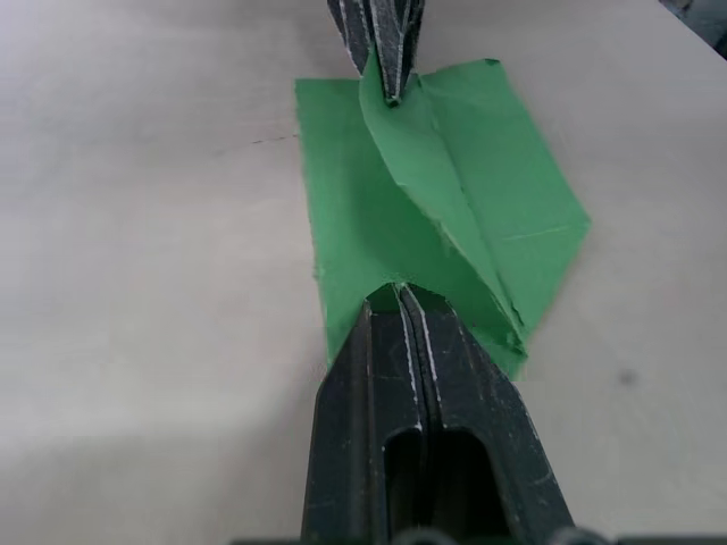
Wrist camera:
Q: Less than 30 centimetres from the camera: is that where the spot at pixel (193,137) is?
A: Yes.
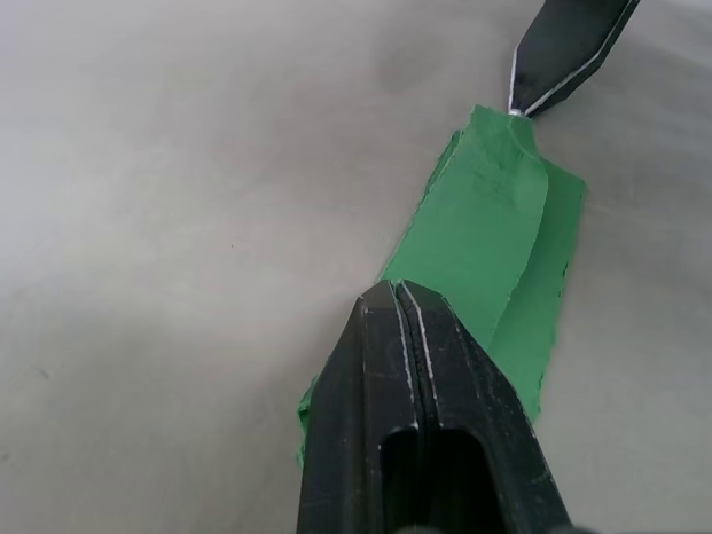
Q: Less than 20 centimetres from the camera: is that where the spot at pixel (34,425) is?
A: Yes.
